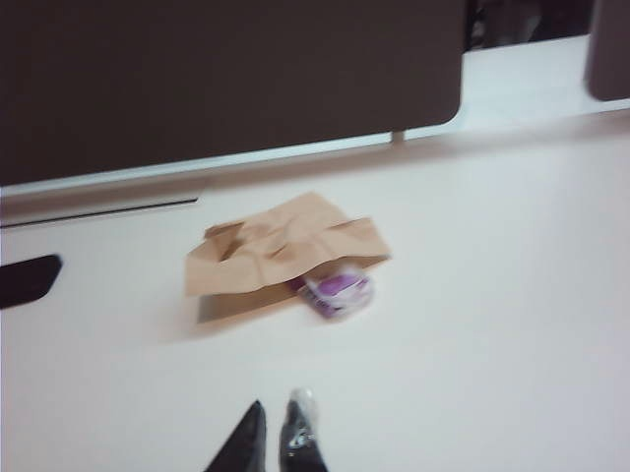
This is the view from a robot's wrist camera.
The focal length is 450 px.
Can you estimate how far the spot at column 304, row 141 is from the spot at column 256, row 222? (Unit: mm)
~271 mm.
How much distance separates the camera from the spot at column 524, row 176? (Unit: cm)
~57.7 cm.
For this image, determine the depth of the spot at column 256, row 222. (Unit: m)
~0.507 m.
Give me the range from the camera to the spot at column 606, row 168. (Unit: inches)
~22.3 in.
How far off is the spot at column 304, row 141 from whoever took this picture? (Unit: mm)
~734 mm.
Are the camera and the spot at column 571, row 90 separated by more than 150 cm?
Nope.
